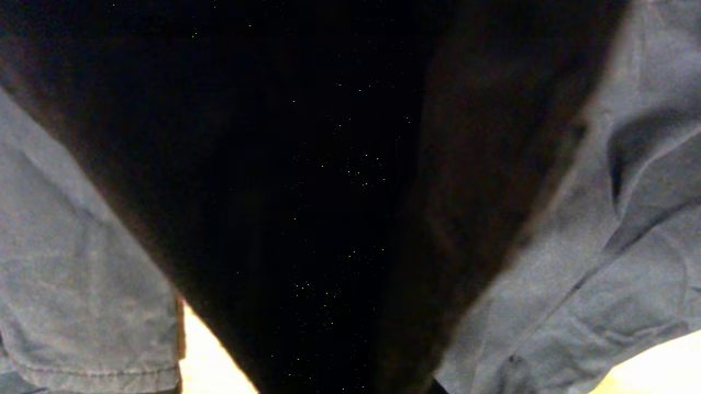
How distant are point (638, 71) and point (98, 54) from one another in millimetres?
266

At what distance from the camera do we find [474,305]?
221 mm

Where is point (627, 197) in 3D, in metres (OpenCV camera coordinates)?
(0.172, 0.000, 0.217)

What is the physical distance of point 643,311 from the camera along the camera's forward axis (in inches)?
9.31

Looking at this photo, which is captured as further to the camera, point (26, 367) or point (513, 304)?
point (513, 304)

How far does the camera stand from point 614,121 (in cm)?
20.8

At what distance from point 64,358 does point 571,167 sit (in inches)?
10.94

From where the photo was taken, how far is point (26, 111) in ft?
0.43

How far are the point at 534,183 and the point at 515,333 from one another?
0.318ft

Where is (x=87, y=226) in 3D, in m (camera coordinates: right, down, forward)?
(-0.107, 0.012, 0.144)

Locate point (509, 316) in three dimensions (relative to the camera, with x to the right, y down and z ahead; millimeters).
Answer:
(101, 76, 224)

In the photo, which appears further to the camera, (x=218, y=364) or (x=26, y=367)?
(x=218, y=364)

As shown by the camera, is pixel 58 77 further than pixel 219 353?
No

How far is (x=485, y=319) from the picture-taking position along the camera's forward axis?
0.730ft

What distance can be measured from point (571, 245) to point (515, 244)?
3.6 centimetres

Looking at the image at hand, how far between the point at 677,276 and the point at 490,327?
131mm

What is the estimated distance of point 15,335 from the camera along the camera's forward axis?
0.15 metres

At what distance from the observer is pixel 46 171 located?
0.440 ft

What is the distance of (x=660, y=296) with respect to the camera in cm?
23.4

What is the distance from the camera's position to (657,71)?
0.654 ft

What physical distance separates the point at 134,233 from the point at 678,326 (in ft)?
1.12

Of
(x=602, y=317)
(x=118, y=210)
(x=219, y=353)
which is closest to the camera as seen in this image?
(x=118, y=210)

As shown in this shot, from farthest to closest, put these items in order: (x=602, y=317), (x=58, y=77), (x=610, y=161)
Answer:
(x=602, y=317), (x=610, y=161), (x=58, y=77)
